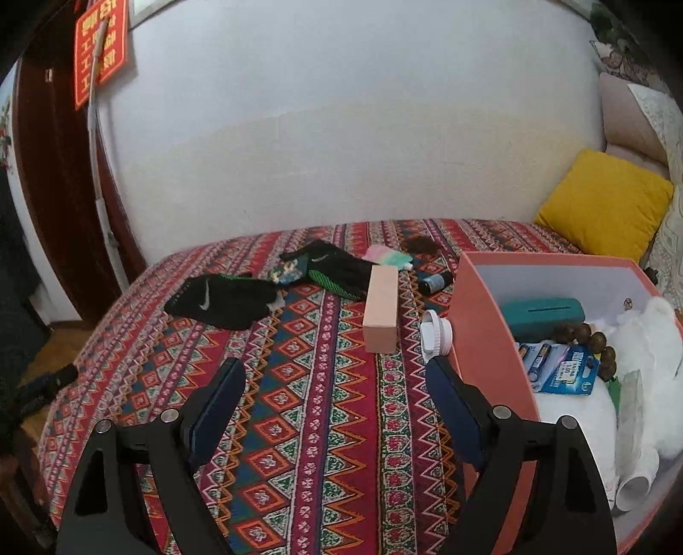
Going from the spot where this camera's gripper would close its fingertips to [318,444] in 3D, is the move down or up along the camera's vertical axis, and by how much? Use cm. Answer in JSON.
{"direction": "down", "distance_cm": 12.0}

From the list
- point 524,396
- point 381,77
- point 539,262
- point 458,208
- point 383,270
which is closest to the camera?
point 524,396

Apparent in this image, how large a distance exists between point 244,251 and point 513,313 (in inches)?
21.70

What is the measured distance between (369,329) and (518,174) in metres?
0.677

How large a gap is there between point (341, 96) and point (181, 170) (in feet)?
1.644

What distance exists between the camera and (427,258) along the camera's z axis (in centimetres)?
47.1

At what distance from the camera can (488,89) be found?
0.441 m

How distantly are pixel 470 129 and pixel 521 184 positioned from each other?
23.4 cm

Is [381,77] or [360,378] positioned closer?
[360,378]

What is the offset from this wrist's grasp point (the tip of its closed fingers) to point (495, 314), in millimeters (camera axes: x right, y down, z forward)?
(123, -17, 47)

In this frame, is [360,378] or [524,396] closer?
[524,396]

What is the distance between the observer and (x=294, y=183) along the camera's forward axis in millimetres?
654

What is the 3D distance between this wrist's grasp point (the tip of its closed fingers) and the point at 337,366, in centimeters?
19.1

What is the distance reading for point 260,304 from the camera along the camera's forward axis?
0.404 meters

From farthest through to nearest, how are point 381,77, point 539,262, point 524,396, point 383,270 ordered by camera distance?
point 381,77 > point 383,270 > point 539,262 > point 524,396

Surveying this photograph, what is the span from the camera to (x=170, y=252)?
0.801 m

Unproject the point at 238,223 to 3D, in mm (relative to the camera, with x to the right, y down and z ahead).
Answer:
(-287, -194, 727)

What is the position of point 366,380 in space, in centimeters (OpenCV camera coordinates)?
(3.6, 10.5, 28.9)

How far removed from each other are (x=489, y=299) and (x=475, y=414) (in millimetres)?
146

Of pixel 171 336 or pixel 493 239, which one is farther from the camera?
pixel 493 239

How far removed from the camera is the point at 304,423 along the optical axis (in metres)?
0.251

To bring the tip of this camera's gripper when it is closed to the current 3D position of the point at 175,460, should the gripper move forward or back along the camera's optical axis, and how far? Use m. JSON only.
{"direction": "back", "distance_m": 0.080}

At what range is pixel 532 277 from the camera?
0.829 ft

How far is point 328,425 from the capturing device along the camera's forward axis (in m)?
0.247

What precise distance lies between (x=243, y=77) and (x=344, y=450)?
2.561ft

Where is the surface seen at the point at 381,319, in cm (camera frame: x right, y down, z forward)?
(5.3, 3.4, 29.4)

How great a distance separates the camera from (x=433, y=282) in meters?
0.385
